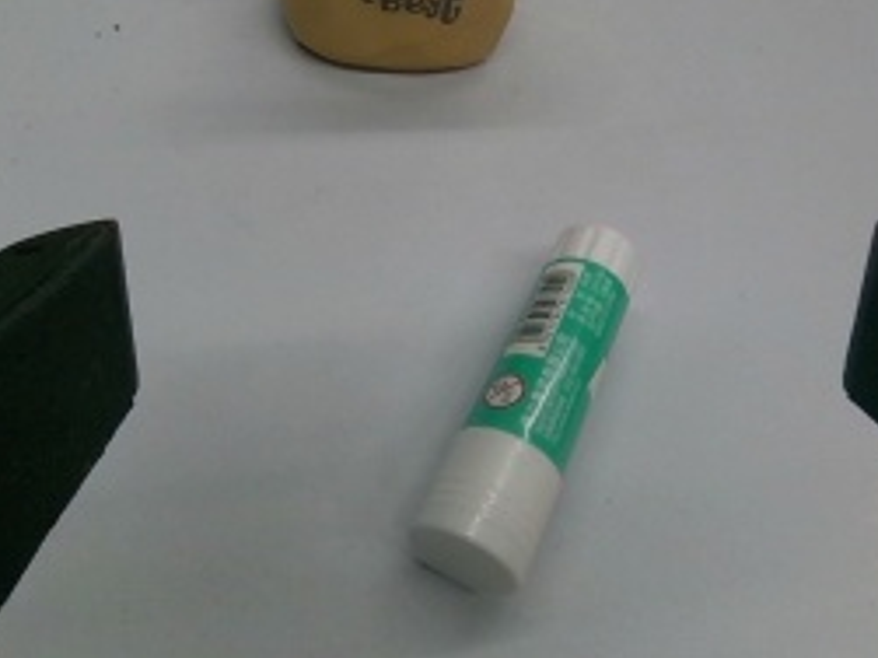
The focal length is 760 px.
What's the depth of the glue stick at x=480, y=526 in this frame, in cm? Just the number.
15.5
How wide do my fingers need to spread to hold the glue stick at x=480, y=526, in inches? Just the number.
0.9
